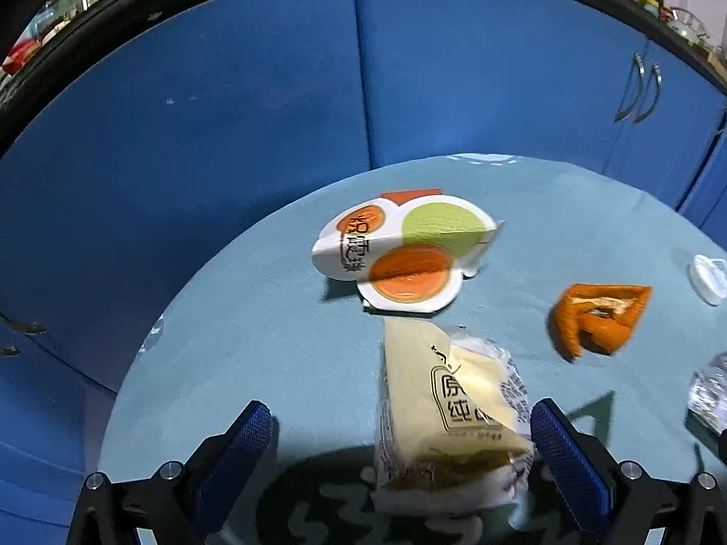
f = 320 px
If the image were cropped to keep only x < width / 2, would the orange peel be cut out? -> Yes
Would the claim 'the orange peel sits to the left of the orange-and-green snack packet at (407,251) from the camera's view' be accurate? -> No
